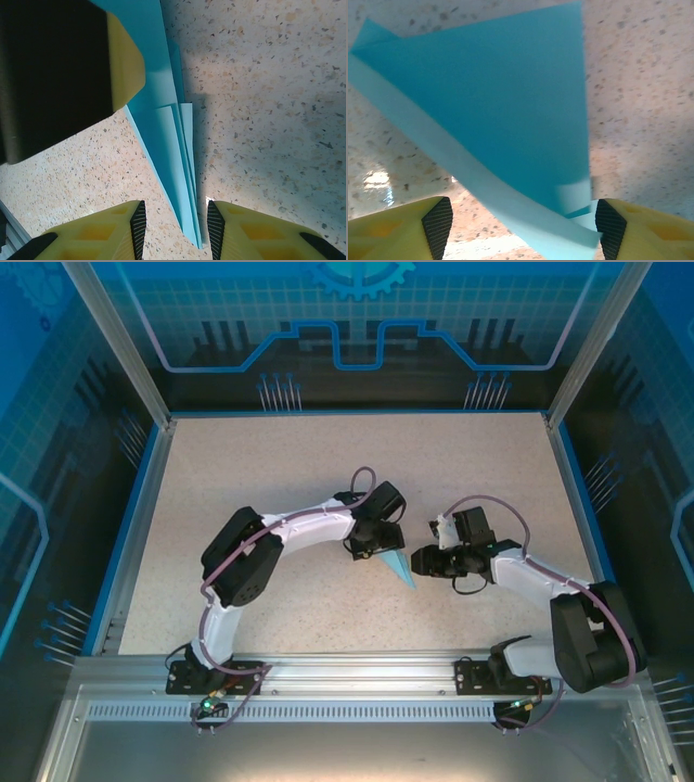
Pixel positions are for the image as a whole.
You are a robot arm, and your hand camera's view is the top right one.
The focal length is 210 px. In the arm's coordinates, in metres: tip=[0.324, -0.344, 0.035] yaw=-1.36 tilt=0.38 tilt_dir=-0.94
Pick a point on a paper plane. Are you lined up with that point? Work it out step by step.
Paper plane: at (499, 108)
Where the gripper would land: (513, 188)
Gap right in the picture ≈ -0.006 m
Gap up in the picture ≈ 0.041 m
Picture right, in the arm's axes = (cos(yaw), sin(yaw)) = (cos(-1.36), sin(-1.36)) = (0.209, -0.978)
Picture up, in the arm's axes = (-sin(yaw), cos(yaw)) = (0.978, 0.209)
Move = gap right × picture right + gap up × picture up = -0.006 × (0.209, -0.978) + 0.041 × (0.978, 0.209) = (0.039, 0.014) m
New position = tip + move = (0.324, -0.344) + (0.039, 0.014) = (0.363, -0.330) m
Length of the move = √(0.039² + 0.014²) = 0.041 m
Lined up (within 0.02 m)? 0.041 ≥ 0.02, so no
